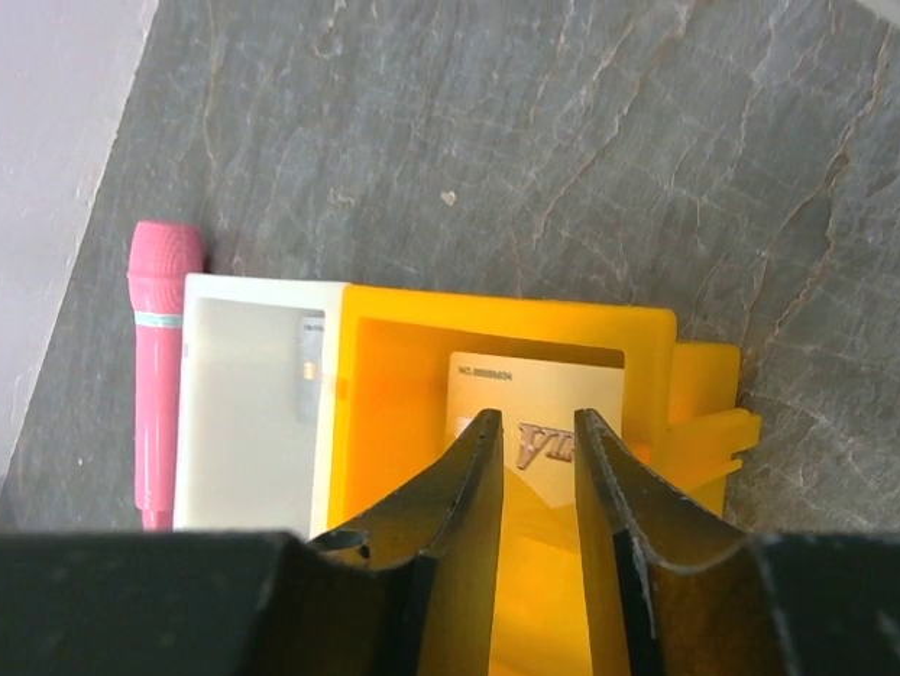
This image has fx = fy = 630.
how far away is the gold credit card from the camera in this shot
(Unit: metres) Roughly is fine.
0.21

